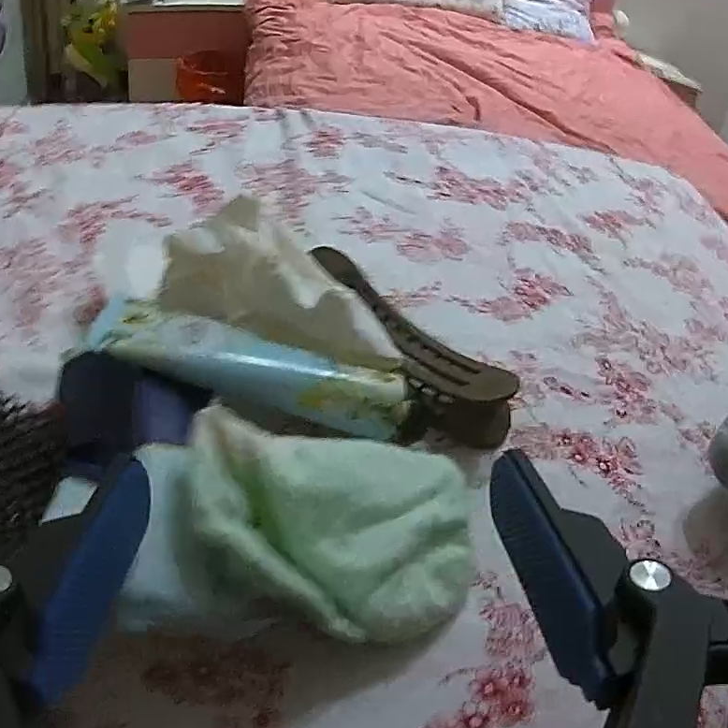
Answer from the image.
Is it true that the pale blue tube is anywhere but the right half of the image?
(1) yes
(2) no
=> 1
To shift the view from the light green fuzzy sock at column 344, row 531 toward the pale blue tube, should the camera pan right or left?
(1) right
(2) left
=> 2
